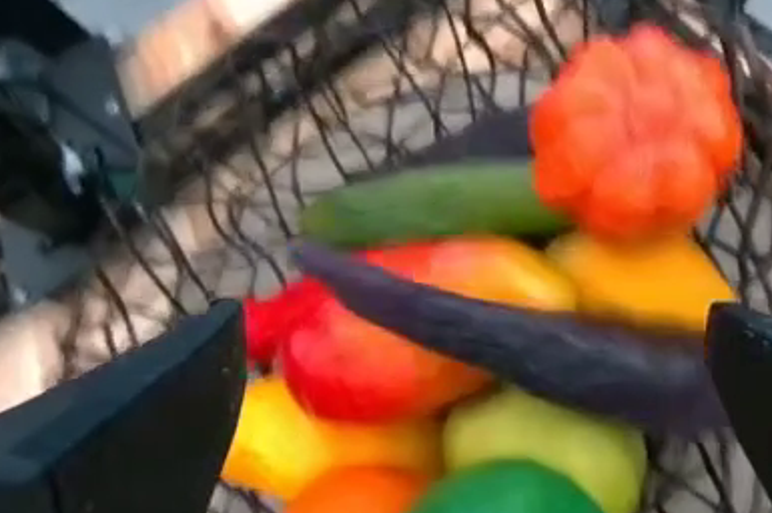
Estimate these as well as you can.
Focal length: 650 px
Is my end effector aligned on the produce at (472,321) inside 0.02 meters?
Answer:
No.
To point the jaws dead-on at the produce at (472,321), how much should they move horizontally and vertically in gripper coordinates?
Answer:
Right by 0.5 centimeters, down by 5.1 centimeters.
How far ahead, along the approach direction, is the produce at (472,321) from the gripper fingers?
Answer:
~9.1 centimeters.
